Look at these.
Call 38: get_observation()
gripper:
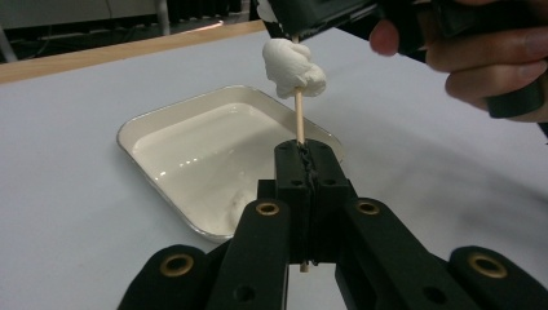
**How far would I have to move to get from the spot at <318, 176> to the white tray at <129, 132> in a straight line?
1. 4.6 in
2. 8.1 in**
2

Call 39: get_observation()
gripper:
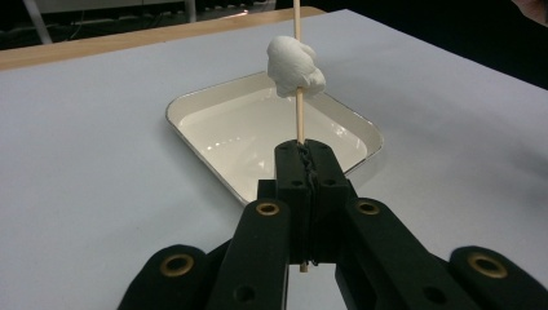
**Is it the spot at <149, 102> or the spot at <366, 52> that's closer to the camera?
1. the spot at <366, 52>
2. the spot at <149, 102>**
2

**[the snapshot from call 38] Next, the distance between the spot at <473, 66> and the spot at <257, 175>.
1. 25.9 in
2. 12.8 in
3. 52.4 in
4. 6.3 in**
4

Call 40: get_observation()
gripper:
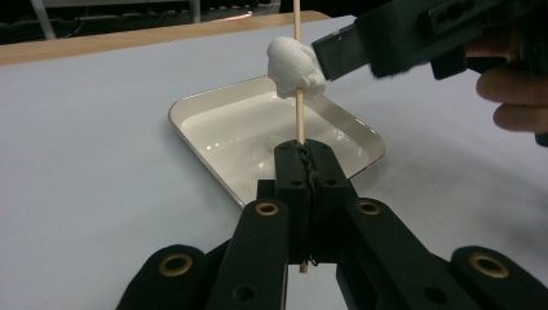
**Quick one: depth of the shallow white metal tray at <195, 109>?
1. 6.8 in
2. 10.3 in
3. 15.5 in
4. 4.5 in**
2

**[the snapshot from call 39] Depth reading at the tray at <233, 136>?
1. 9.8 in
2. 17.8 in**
1

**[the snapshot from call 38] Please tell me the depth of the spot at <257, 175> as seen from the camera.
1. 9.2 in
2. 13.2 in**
1

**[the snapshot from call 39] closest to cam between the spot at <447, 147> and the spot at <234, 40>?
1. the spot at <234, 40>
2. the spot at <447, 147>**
2

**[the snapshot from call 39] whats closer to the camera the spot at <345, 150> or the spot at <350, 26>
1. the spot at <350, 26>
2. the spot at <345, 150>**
2

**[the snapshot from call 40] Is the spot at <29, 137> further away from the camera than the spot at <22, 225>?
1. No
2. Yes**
2

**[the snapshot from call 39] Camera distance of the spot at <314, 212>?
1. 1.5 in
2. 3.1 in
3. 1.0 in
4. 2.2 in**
2

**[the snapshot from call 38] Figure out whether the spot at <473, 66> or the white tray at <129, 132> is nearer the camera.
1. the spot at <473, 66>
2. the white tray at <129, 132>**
1

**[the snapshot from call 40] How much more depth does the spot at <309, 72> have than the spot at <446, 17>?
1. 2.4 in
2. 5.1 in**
1

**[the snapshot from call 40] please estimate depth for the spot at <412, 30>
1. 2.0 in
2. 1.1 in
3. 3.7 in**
3

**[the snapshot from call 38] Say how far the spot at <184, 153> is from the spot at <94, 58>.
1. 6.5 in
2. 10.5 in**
2

